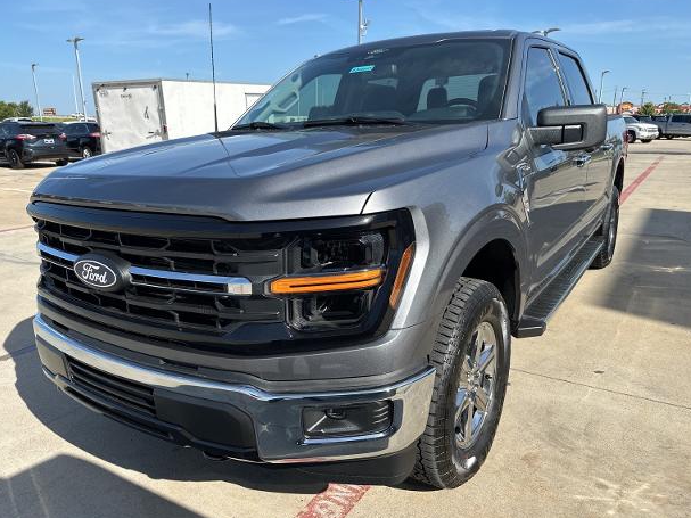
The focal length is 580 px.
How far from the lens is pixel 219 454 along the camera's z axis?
193 centimetres

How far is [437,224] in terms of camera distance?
1971mm

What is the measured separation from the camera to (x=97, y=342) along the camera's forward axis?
2.22 meters

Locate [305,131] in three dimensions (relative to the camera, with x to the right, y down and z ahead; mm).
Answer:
(-202, -645, 2939)

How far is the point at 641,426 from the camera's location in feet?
9.56

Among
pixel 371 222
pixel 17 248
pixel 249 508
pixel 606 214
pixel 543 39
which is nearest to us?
pixel 371 222

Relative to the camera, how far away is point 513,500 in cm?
238

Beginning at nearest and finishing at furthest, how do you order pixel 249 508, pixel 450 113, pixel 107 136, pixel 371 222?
pixel 371 222 → pixel 249 508 → pixel 450 113 → pixel 107 136

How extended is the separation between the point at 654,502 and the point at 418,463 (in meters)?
1.00

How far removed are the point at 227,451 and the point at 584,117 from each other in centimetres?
218

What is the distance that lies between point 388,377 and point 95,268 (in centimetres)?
112

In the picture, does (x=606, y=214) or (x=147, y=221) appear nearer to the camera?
(x=147, y=221)

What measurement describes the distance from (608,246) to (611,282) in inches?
21.8

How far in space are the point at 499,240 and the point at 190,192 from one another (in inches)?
53.7

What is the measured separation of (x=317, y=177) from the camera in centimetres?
192

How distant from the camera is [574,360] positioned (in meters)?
3.71

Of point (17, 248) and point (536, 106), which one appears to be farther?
point (17, 248)

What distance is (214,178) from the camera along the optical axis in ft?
6.35

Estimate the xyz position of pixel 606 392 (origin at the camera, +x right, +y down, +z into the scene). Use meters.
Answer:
(1.46, 0.75, 3.28)

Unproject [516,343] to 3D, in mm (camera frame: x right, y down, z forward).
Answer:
(1182, 583, 4039)

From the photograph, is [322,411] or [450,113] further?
[450,113]

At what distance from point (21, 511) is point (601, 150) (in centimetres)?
436

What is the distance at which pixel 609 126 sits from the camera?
16.6 feet
